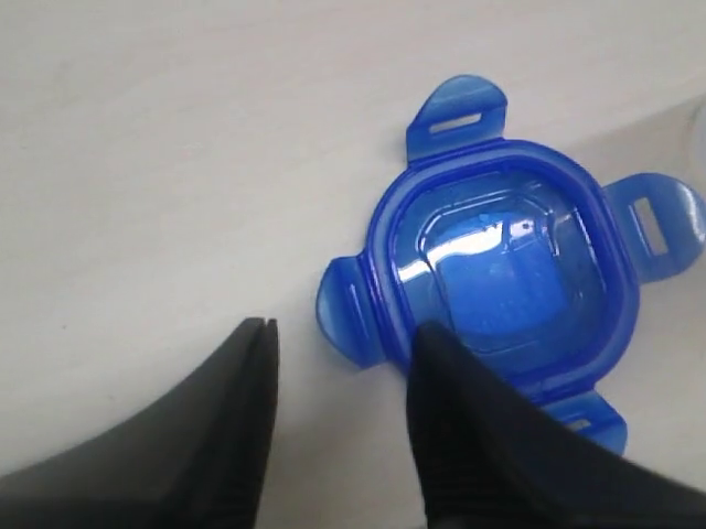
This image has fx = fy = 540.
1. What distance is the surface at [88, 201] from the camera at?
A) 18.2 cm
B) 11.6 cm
A)
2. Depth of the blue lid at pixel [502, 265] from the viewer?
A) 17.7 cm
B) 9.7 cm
A)
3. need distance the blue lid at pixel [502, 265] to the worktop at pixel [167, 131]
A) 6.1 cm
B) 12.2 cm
B)
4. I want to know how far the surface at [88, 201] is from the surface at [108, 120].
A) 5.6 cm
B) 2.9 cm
B)
